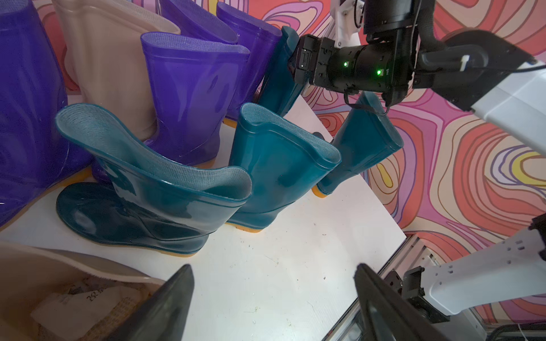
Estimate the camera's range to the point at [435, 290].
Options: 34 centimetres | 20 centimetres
34 centimetres
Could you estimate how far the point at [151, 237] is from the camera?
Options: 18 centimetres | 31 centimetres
31 centimetres
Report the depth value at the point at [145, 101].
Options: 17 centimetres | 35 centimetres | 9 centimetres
35 centimetres
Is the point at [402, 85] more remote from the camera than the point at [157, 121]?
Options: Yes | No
No
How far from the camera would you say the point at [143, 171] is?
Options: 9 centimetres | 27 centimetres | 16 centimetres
16 centimetres
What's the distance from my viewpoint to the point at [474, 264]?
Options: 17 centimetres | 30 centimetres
30 centimetres
